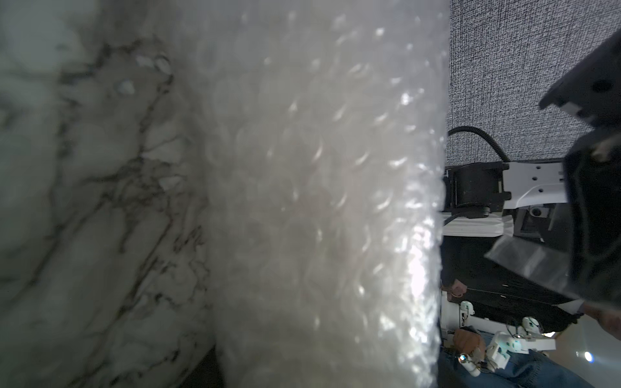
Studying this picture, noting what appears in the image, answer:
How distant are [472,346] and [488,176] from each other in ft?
0.971

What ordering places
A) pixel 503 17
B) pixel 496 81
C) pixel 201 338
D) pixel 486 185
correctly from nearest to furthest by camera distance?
pixel 201 338, pixel 486 185, pixel 503 17, pixel 496 81

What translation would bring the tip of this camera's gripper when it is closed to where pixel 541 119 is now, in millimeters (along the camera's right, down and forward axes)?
(573, -233, 455)

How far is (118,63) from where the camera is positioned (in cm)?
5.2

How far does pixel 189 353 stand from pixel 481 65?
0.694 metres

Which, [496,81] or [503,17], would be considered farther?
[496,81]

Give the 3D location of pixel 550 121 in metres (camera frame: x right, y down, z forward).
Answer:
(0.597, -0.177, 0.549)

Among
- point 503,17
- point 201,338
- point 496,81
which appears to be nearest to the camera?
point 201,338

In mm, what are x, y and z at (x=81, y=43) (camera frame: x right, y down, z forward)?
(-51, -31, 47)

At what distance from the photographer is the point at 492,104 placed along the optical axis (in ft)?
1.826

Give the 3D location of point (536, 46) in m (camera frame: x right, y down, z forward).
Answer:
(0.467, -0.297, 0.459)

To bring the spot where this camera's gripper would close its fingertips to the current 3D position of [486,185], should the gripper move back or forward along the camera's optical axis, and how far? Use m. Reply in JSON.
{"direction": "forward", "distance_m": 0.242}

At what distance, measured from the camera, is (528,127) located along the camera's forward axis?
57.3 cm

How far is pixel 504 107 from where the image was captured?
0.552 metres

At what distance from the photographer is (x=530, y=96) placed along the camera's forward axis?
1.712 feet

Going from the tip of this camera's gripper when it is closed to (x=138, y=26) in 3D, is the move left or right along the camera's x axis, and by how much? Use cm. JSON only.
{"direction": "left", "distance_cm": 4.6}

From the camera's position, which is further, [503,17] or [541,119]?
[541,119]

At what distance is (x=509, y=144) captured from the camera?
618 mm

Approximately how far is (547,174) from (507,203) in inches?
2.25

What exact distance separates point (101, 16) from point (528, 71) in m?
0.726

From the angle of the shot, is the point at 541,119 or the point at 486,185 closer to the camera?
the point at 486,185

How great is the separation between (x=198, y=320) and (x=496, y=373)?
0.093m

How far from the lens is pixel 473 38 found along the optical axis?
0.473 meters

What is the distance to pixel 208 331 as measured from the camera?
0.254 ft

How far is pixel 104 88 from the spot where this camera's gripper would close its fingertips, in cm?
10.0

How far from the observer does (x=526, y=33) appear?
44.9cm
